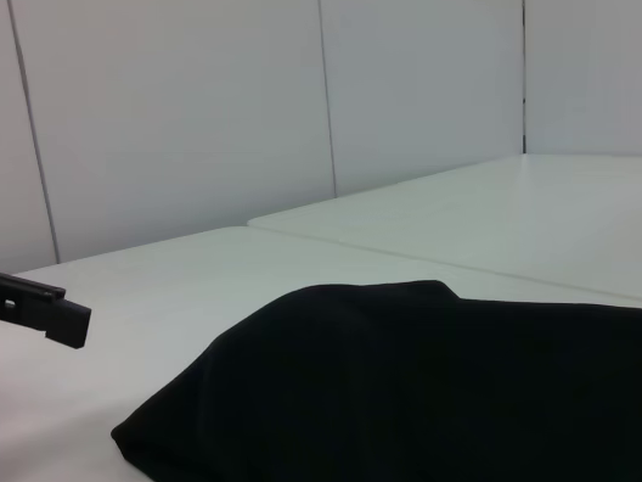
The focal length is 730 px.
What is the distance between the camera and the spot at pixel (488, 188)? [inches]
~39.7 inches.
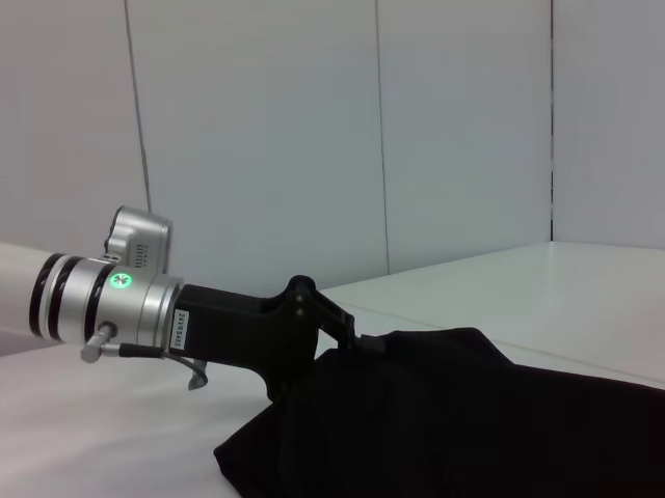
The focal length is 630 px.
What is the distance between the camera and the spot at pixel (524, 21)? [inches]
~46.3 inches.
